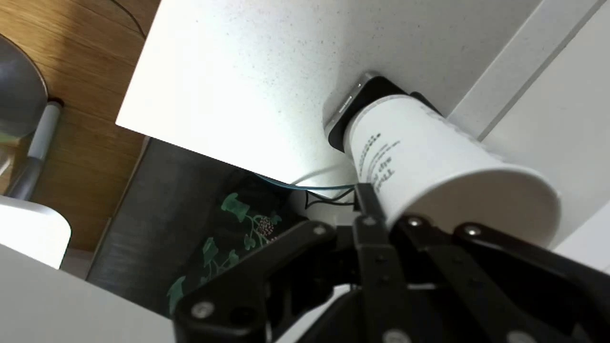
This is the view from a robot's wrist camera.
The distance separating the surface at (321, 105) and the cup at (429, 147) is roughly 22.7 inches.
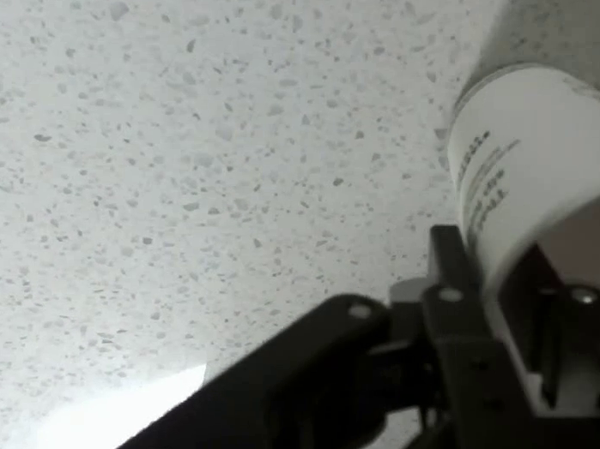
The distance separating the cup at (538, 148) and the surface at (413, 142) is roughly 3.0 inches.
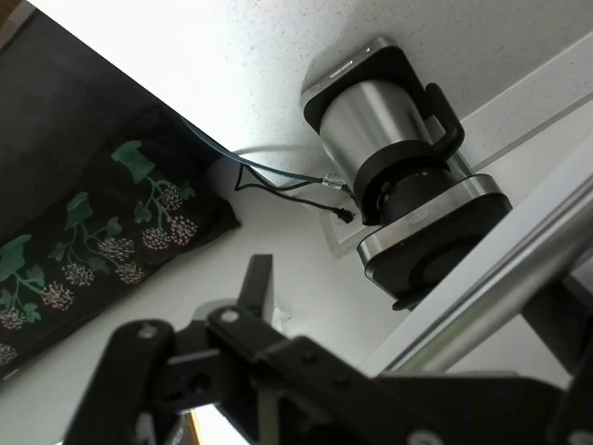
The distance separating the black leaf-printed cushion at (95, 246) and the surface at (545, 52) is roughly 41.0 inches.
